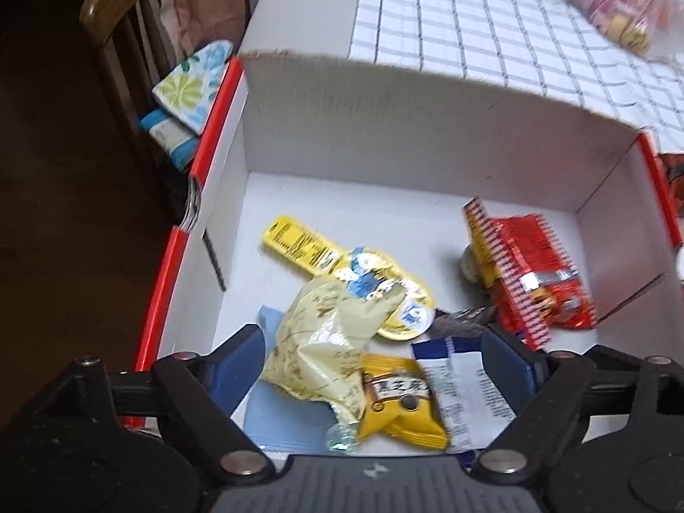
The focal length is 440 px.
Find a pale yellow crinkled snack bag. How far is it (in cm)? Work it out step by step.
Pixel: (329, 340)
Opposite edges: (280, 323), (363, 354)
Span in pixels = √((363 - 280)² + (354 - 323)²) = 89 px
True span ≈ 4.4 cm
Distance from the camera = focal length × true span / span in pixels = 440 × 4.4 / 89 = 21.8 cm
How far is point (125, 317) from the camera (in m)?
0.93
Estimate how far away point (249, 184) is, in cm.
31.6
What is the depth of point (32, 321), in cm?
85.9
